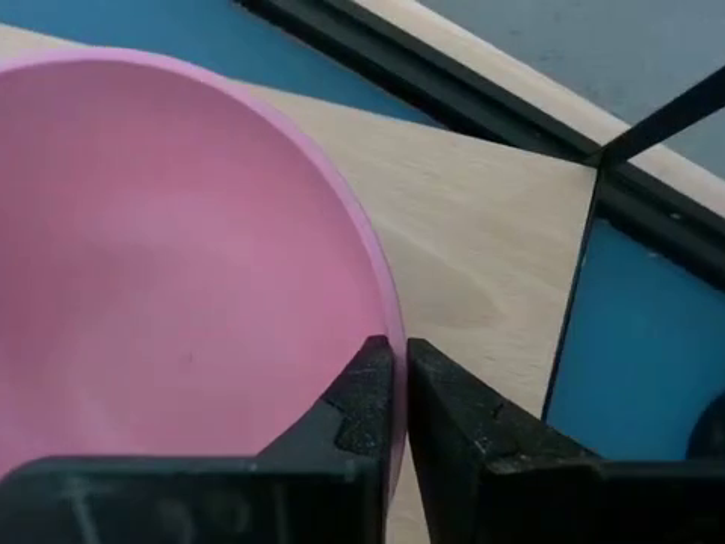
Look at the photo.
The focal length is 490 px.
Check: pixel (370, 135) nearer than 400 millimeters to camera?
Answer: yes
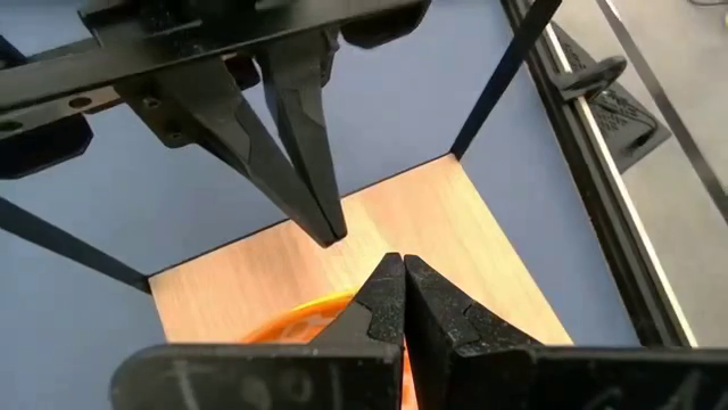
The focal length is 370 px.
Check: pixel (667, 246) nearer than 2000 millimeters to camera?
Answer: yes
